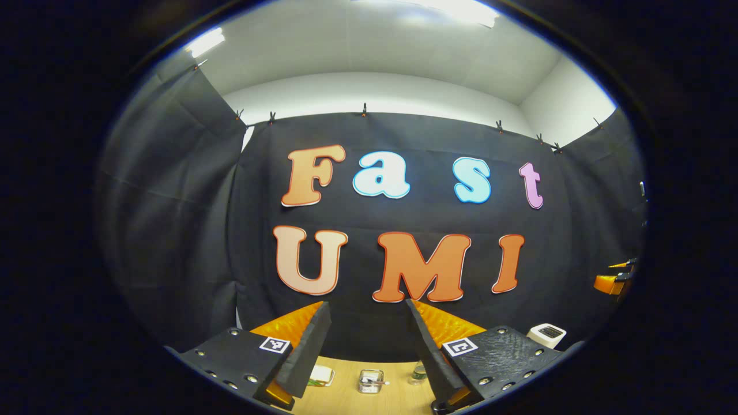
Taking depth into account, the surface at (379, 340) and the surface at (241, 285) are 51.1 centimetres apart.
Taking depth into account, the surface at (320, 169) and the surface at (293, 262) are 33.0 centimetres apart.
The surface at (379, 340) has a depth from the camera of 43.4 centimetres.
The distance between the lens and the surface at (241, 285) is 48.9 centimetres.
The range from the camera to the surface at (293, 262) is 49.7 centimetres.
Relative to the camera, the surface at (320, 169) sits at a depth of 53.5 centimetres.
